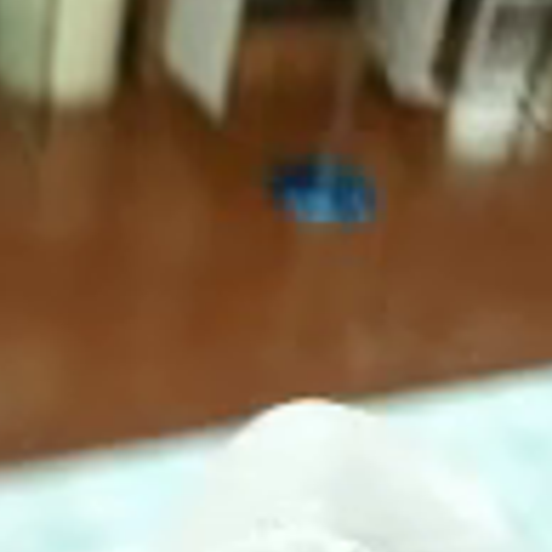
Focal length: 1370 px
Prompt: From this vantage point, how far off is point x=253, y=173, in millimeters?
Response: Roughly 2838 millimeters from the viewpoint.

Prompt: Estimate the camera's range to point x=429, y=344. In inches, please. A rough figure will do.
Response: Around 98 inches.

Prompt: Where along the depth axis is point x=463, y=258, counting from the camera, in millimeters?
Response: That's 2750 millimeters.

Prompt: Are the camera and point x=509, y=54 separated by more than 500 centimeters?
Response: No.

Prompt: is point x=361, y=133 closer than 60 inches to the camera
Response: No.

